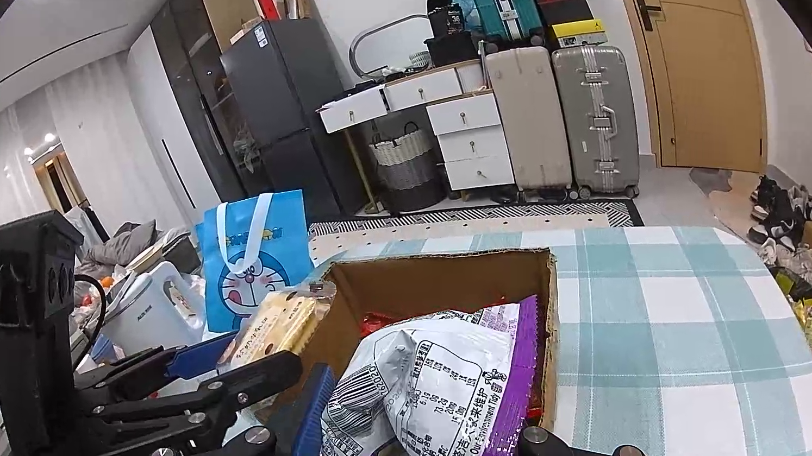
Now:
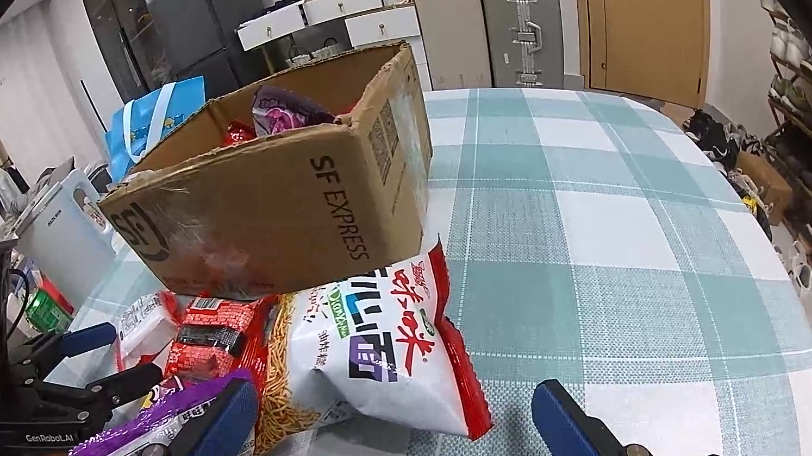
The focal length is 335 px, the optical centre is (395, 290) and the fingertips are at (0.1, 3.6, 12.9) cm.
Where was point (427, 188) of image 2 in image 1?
[555, 390]
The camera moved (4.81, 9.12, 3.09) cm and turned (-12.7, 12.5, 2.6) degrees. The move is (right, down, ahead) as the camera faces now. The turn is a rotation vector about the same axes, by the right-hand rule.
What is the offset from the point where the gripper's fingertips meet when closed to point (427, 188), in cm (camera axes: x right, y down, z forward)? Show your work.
Same point in image 1: (555, 390)
Lens distortion: too large to triangulate
Depth by eye ≈ 23.0 cm
Right of the camera ≈ 2.3 cm
Down from the camera ≈ -7.3 cm
Offset = (right, down, depth) − fingertips = (2.3, -7.3, 23.0) − (0.1, 3.6, 12.9) = (2.2, -10.9, 10.1) cm
Between the fingers? no
